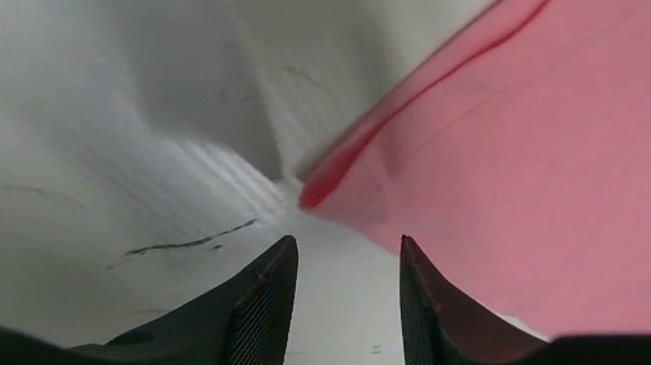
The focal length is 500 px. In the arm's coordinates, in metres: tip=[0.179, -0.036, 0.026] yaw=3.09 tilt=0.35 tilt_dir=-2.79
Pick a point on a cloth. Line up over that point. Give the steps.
Cloth: at (571, 157)
Where the gripper would land: (328, 200)
Error right in the image ≈ 0.091 m
Error up in the image ≈ -0.002 m
Image right, in the arm's axes = (cos(yaw), sin(yaw)) = (cos(3.09), sin(3.09)) = (-0.999, 0.052)
Image up, in the arm's axes = (-sin(yaw), cos(yaw)) = (-0.052, -0.999)
Move = error right * image right + error up * image up = 0.091 * (-0.999, 0.052) + (-0.002) * (-0.052, -0.999) = (-0.091, 0.007) m
Target = tip + move = (0.179, -0.036) + (-0.091, 0.007) = (0.088, -0.029) m
Length of the move = sqrt((-0.091)^2 + 0.007^2) = 0.091 m
Lined up before moving (within 0.02 m)? 0.091 >= 0.02, so no
